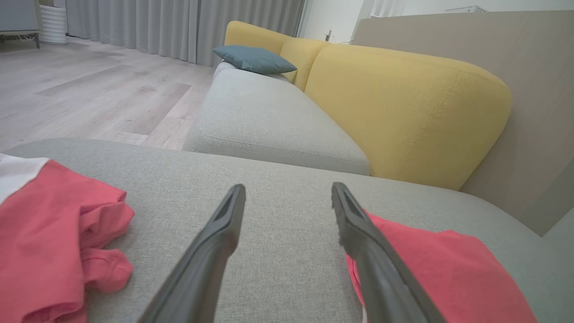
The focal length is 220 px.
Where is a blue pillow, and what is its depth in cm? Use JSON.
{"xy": [253, 58], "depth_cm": 150.4}
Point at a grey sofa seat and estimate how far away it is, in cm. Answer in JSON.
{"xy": [269, 116], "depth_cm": 68.9}
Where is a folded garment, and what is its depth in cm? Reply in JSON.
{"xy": [448, 269], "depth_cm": 21.2}
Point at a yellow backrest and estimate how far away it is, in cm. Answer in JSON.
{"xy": [403, 98], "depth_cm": 66.4}
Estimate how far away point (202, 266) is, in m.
0.07
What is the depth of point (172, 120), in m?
1.34
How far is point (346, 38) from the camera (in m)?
1.74
